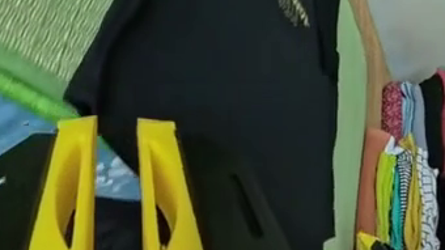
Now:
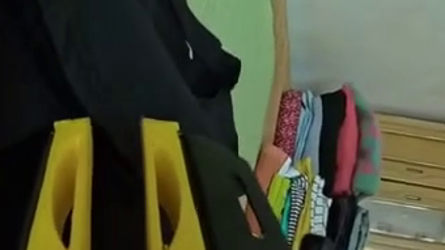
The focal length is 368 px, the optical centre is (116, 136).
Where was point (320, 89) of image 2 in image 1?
[417, 78]
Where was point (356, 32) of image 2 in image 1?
[438, 15]
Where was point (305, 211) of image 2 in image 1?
[413, 184]
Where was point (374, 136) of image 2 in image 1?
out of view
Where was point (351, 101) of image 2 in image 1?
out of view
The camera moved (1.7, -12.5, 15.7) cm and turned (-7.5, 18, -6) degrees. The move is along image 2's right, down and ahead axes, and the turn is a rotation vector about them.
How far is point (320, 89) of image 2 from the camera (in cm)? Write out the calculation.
Match in image 1: (417, 78)
Lens distortion: too large to triangulate
Depth by eye ~ 170.8 cm
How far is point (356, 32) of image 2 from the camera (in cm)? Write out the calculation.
Match in image 1: (438, 15)
Lens distortion: too large to triangulate
Depth by eye ~ 125.0 cm
